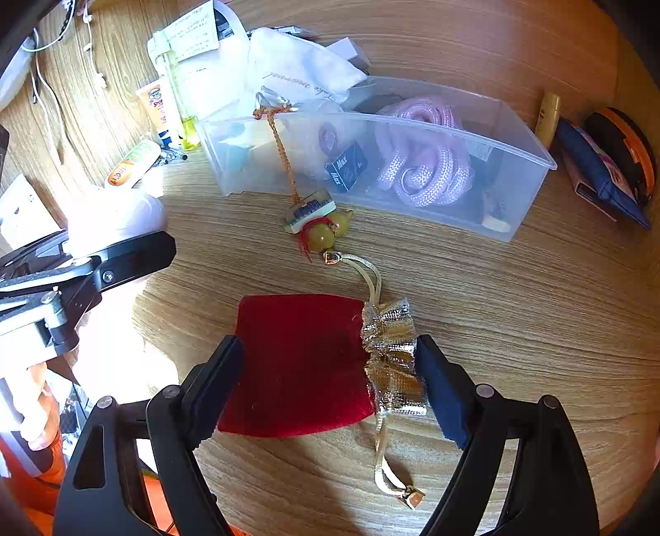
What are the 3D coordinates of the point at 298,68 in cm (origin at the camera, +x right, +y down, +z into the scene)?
(-2.3, -17.2, 16.1)

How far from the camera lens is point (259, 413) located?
0.324 ft

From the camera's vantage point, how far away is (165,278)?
0.167 metres

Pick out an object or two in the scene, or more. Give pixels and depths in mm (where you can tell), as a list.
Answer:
- navy pouch [597, 173]
- red velvet pouch [300, 363]: 112 mm
- bin [532, 164]: 99 mm
- orange cord [283, 155]

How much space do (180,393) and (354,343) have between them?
0.078 m

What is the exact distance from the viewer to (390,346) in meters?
0.106

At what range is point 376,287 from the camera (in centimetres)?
14.3

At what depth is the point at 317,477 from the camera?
86mm

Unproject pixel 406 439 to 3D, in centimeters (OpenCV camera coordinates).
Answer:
(3.6, 7.4, 9.2)

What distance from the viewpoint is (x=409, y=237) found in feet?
0.540

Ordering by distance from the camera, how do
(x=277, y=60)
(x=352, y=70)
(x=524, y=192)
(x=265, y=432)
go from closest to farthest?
(x=265, y=432) < (x=524, y=192) < (x=277, y=60) < (x=352, y=70)

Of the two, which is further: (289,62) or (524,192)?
(289,62)

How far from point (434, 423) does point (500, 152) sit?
0.144 m

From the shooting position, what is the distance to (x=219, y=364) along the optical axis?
8.7cm

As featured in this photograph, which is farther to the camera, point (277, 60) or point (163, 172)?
point (163, 172)

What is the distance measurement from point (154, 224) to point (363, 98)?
0.257 metres

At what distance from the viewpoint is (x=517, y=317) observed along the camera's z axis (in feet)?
0.390

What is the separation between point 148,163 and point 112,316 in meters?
0.269
